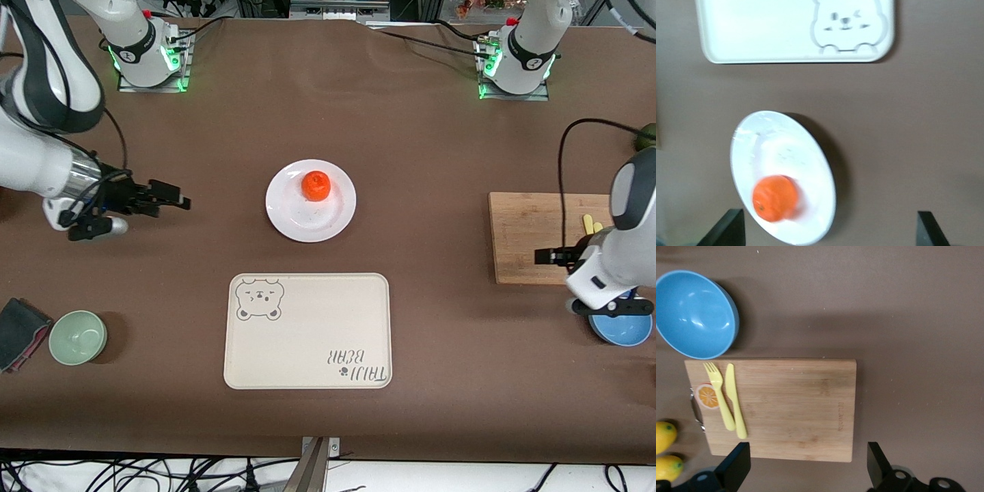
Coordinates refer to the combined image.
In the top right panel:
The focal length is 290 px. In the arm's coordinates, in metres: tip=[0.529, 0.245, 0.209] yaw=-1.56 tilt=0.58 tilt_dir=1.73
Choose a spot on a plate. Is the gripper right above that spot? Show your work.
Plate: at (785, 164)
Going straight down, the gripper lands at: (942, 129)
Error right in the image: about -0.258 m
Error up in the image: about -0.091 m
Image right, in the arm's axes = (cos(yaw), sin(yaw)) = (cos(-1.56), sin(-1.56)) = (0.011, -1.000)
Image up, in the arm's axes = (-sin(yaw), cos(yaw)) = (1.000, 0.011)
Move = error right * image right + error up * image up = -0.258 * (0.011, -1.000) + (-0.091) * (1.000, 0.011) = (-0.094, 0.257) m
Target = tip + move = (0.529, 0.245) + (-0.094, 0.257) = (0.435, 0.502) m
Distance to move = sqrt((-0.094)^2 + 0.257^2) = 0.274 m
Lined up (within 0.02 m)? 0.274 >= 0.02, so no
